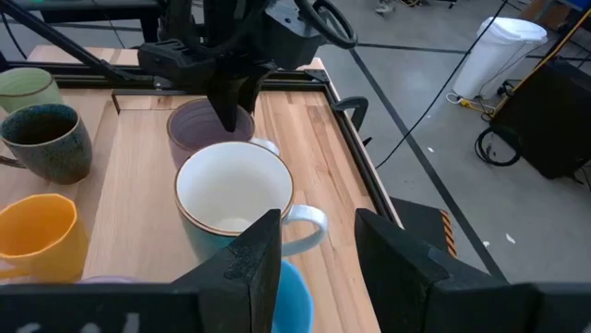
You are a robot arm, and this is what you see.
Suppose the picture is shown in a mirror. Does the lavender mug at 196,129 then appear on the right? Yes
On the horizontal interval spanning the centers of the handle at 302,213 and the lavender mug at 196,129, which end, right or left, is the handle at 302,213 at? Right
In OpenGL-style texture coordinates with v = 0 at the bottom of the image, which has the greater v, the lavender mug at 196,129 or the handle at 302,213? The lavender mug
